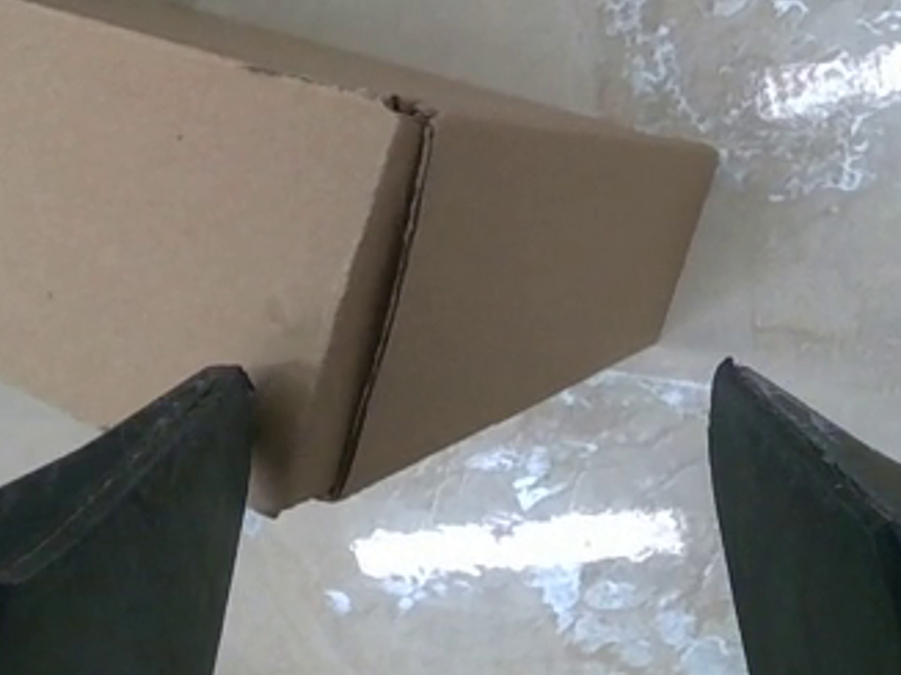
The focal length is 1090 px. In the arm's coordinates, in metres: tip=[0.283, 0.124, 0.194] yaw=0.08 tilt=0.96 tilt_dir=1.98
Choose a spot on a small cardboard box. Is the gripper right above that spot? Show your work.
Small cardboard box: at (95, 188)
Where the gripper would land: (748, 324)
Gap right in the picture ≈ -0.058 m
Gap up in the picture ≈ 0.029 m
Picture right, in the arm's axes = (cos(yaw), sin(yaw)) = (cos(0.08), sin(0.08)) = (0.997, 0.080)
Picture up, in the arm's axes = (-sin(yaw), cos(yaw)) = (-0.080, 0.997)
Move = gap right * picture right + gap up * picture up = -0.058 * (0.997, 0.080) + 0.029 * (-0.080, 0.997) = (-0.060, 0.024) m
Target = tip + move = (0.283, 0.124) + (-0.060, 0.024) = (0.223, 0.148) m
Distance to move = sqrt((-0.060)^2 + 0.024^2) = 0.065 m
Lined up (within 0.02 m)? 0.065 >= 0.02, so no
